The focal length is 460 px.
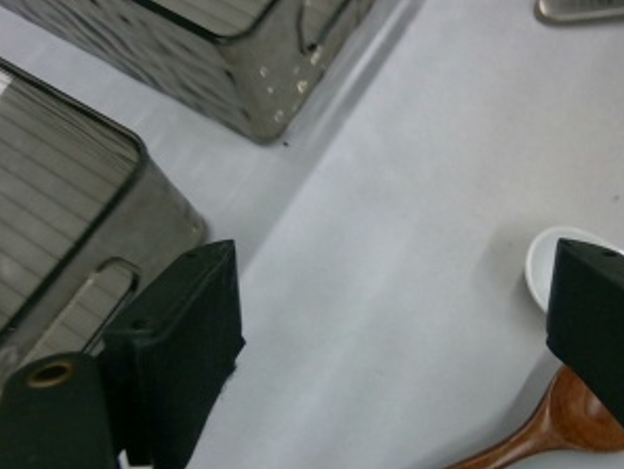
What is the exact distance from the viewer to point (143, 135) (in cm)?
23.4

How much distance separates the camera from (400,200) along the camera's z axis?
21.4cm

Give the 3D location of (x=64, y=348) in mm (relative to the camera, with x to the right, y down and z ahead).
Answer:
(-81, 38, 159)

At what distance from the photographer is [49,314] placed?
0.463ft

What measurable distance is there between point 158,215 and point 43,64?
14.4cm

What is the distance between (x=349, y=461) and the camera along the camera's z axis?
184mm

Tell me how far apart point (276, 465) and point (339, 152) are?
0.464 feet

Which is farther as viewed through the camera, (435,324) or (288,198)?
(288,198)

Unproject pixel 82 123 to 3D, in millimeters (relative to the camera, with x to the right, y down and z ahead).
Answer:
(-78, -38, 166)

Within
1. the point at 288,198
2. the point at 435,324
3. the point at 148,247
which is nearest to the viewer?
the point at 148,247

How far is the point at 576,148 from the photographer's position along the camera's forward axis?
214 mm

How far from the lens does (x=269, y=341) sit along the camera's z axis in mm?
200

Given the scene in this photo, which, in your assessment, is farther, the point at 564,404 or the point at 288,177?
the point at 288,177

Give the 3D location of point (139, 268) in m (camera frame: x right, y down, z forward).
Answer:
(-0.063, 0.012, 0.174)

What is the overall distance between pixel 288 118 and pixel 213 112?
0.035 meters

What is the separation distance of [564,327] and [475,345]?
4.32 inches

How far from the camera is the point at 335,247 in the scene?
0.210 metres

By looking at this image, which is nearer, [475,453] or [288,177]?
[475,453]

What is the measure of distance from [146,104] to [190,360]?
0.194m

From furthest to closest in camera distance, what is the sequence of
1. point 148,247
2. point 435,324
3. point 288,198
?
point 288,198
point 435,324
point 148,247

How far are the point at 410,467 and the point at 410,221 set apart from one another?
10.5 cm

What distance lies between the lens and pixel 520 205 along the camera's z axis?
20.8 centimetres

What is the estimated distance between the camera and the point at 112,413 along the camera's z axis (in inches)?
2.74
